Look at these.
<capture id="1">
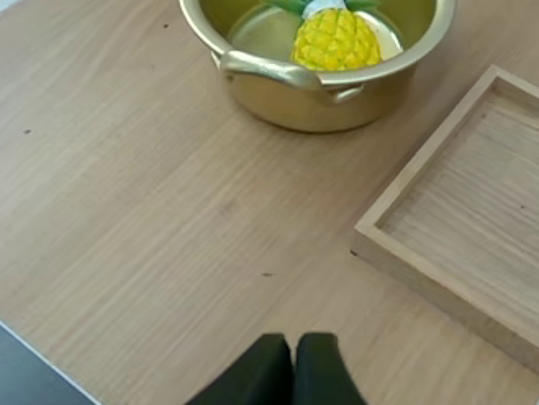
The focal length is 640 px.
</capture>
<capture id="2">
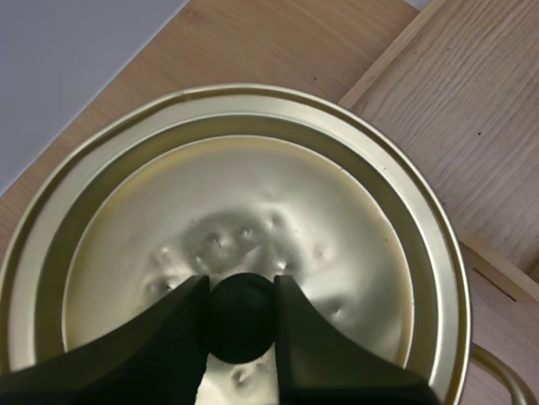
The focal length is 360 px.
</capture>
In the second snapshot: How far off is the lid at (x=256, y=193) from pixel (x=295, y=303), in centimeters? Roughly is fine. 5
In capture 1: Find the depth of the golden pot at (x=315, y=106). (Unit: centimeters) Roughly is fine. 36
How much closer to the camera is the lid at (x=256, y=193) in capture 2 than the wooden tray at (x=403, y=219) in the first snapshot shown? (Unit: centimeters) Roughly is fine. 21
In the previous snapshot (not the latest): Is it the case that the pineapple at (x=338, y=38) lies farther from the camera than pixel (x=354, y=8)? no
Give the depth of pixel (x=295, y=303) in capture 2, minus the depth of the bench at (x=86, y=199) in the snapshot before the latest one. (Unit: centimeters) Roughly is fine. -28
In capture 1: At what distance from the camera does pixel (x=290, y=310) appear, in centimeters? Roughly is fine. 34
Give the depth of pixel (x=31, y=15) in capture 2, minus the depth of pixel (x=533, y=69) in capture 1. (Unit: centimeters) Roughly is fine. -15
